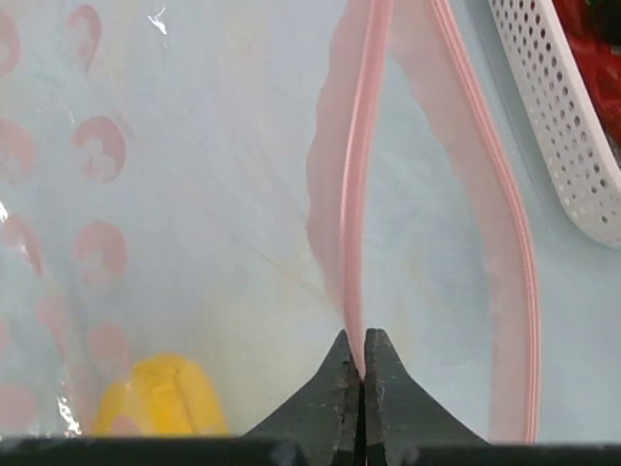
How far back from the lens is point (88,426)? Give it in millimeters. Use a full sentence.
In camera coordinates, point (88,426) has a depth of 309 mm.
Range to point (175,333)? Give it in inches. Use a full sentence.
Point (175,333) has a depth from the camera of 13.1 in.
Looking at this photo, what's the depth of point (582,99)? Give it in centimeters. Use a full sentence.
The camera is separated from point (582,99) by 35.0 cm.
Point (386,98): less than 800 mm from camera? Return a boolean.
true
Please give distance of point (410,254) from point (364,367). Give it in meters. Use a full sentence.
Going straight from point (410,254) to point (364,367) covers 0.264 m.
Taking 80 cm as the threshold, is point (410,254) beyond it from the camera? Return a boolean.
false
